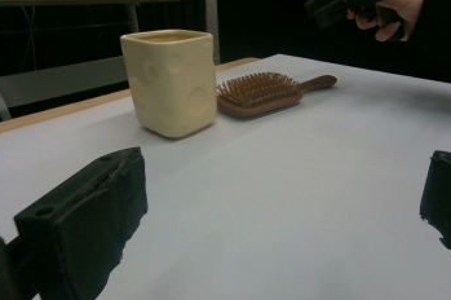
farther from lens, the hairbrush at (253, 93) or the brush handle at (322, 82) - The brush handle
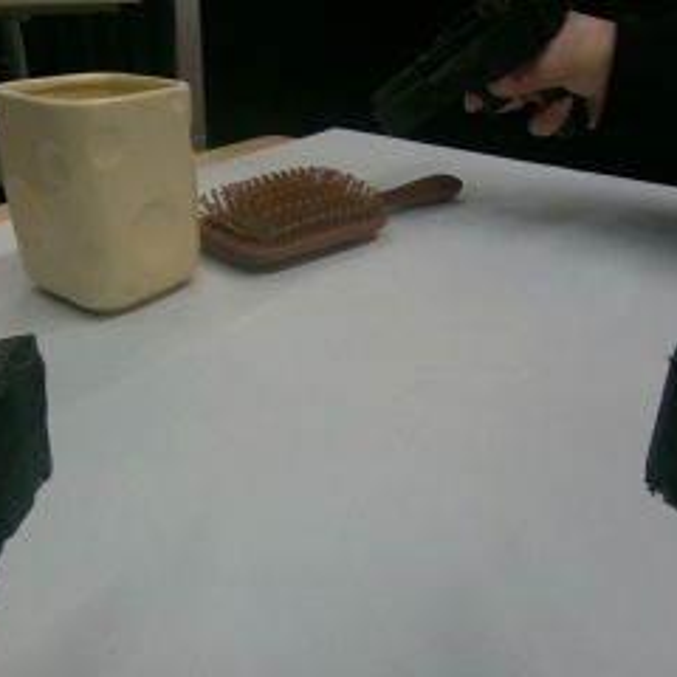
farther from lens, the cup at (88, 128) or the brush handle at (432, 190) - The brush handle
